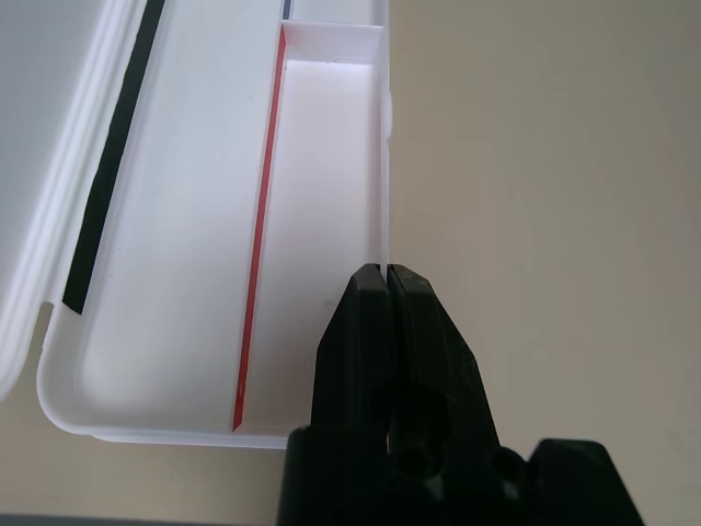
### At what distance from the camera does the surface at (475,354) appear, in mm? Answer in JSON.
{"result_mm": 134}

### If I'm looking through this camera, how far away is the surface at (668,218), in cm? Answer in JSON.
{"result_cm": 14.1}

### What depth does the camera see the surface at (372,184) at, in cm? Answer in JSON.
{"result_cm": 14.8}

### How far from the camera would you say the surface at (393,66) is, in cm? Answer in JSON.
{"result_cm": 16.9}

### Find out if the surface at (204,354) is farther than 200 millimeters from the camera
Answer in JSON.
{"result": false}

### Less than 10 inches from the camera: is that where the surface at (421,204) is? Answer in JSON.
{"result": true}

